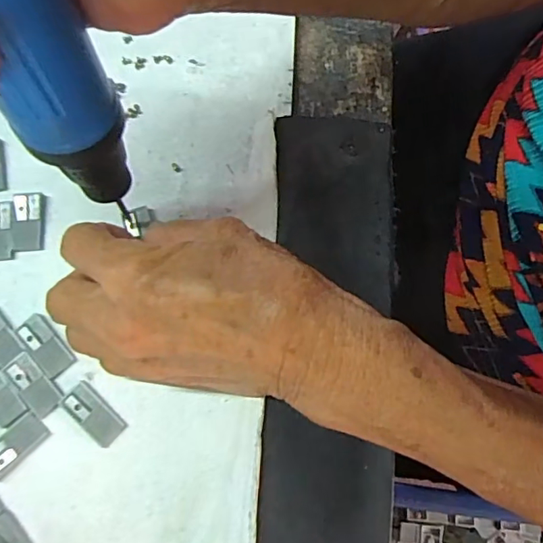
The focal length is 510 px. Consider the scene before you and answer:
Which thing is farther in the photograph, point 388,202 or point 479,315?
point 479,315

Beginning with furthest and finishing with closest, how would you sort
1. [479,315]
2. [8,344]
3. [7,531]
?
1. [479,315]
2. [8,344]
3. [7,531]

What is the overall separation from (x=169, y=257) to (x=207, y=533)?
11.4cm

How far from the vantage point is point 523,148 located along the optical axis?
0.897 feet

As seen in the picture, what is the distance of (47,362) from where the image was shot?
0.23 m

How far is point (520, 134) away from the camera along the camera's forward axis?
0.28m

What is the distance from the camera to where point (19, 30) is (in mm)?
126

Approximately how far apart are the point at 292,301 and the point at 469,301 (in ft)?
0.59

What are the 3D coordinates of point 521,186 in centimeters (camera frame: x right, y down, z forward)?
(13.4, -4.5, 26.5)

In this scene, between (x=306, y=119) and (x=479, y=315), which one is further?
(x=479, y=315)

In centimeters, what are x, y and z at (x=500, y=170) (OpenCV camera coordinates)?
(12.9, -5.7, 28.2)

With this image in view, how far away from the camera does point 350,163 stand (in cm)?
24.3

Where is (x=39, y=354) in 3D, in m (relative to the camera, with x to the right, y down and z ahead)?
(-0.101, 0.036, 0.233)

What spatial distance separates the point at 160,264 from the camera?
0.17 metres

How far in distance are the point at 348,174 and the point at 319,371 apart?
105 millimetres

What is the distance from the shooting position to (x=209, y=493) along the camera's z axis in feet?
0.70

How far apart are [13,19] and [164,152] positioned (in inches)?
5.41

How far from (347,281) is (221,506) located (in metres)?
0.11

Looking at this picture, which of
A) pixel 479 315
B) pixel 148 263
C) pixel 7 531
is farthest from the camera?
pixel 479 315

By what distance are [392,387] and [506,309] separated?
0.14m

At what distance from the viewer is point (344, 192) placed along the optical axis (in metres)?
0.24

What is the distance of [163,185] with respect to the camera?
25.6cm

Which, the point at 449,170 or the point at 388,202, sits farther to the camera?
the point at 449,170
